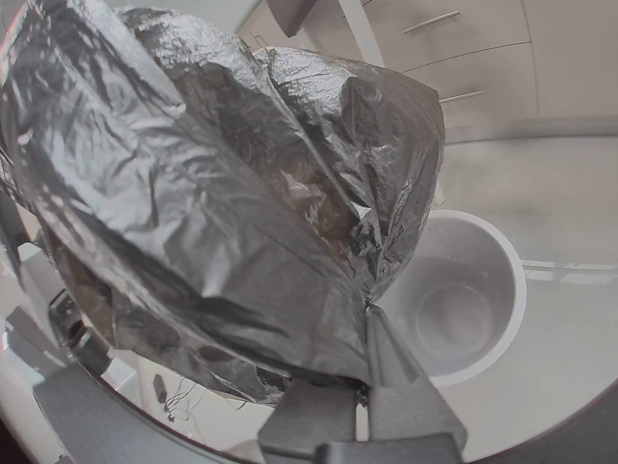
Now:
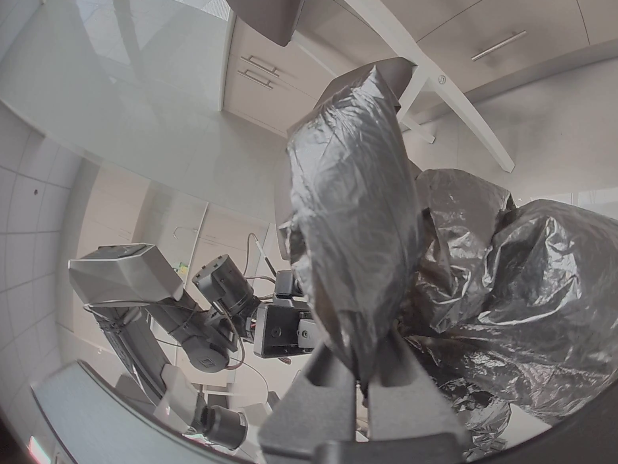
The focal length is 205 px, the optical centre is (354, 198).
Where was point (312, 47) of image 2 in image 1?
[309, 48]
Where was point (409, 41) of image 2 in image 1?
[378, 58]
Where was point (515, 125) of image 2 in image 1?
[455, 170]
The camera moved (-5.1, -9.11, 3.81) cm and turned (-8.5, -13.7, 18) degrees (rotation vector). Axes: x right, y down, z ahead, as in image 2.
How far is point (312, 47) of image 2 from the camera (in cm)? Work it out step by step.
In image 1: (309, 48)
Lens distortion: too large to triangulate
Depth by eye: about 46.7 cm
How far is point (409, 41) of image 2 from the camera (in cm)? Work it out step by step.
In image 1: (378, 58)
Lens distortion: too large to triangulate
Depth by eye: about 24.2 cm
